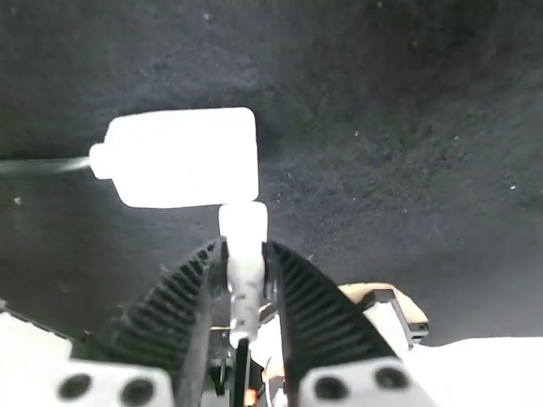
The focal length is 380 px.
If I drew a straight line from point (394, 299) to the white outlet socket seen at (182, 157), how long would it be, in cm? Tell me briefly. Somewhere around 17.7 cm.
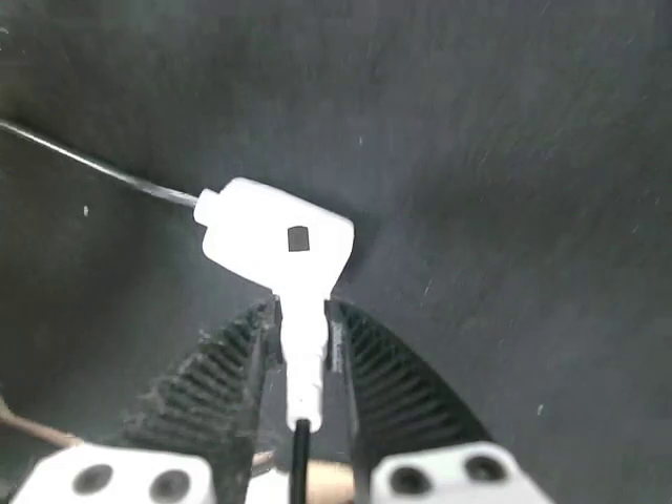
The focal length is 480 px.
If I drew a straight line from the white socket seen at (275, 243) to the white plug seen at (306, 368), how long would it be, in cm? Tell me briefly. Somewhere around 6.1 cm.
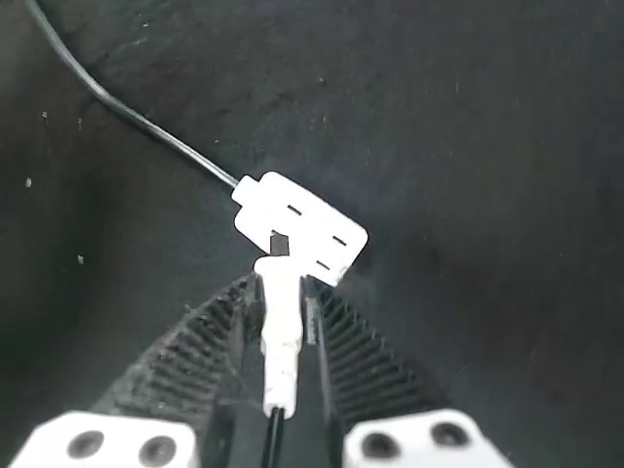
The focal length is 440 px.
If I drew a straight line from point (571, 241) to the white plug seen at (280, 336), how long would it be, in cm? Tell me briefly. Somewhere around 14.4 cm.
